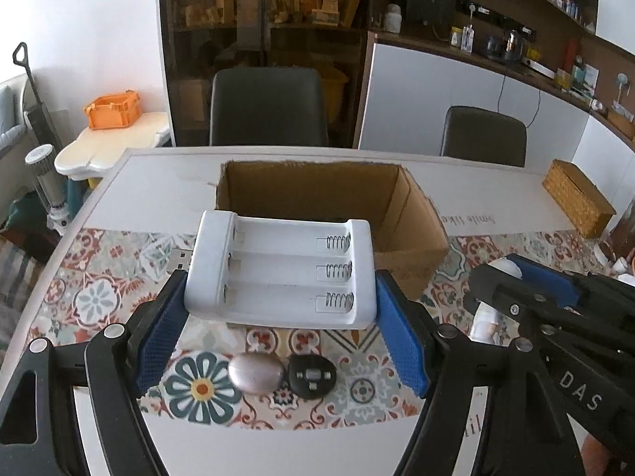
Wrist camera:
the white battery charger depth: 0.11 metres
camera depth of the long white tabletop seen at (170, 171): 0.60 metres
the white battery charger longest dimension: 0.07 metres
